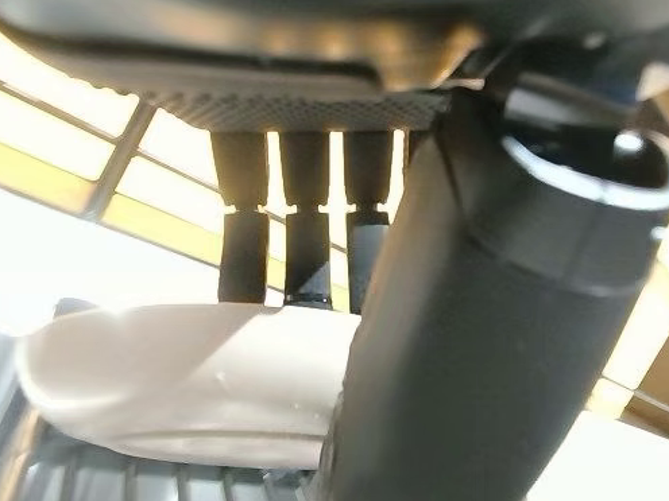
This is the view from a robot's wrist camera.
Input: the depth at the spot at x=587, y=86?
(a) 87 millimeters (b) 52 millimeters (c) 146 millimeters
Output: (b)
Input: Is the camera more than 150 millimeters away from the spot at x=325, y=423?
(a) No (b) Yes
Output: (a)
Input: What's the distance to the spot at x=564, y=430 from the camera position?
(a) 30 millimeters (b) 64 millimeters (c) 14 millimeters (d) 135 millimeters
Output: (b)
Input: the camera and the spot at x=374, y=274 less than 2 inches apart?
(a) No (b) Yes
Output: (a)
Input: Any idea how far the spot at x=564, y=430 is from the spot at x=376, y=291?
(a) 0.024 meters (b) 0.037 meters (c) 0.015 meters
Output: (b)
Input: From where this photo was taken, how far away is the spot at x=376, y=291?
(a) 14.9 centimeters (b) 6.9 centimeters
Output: (b)
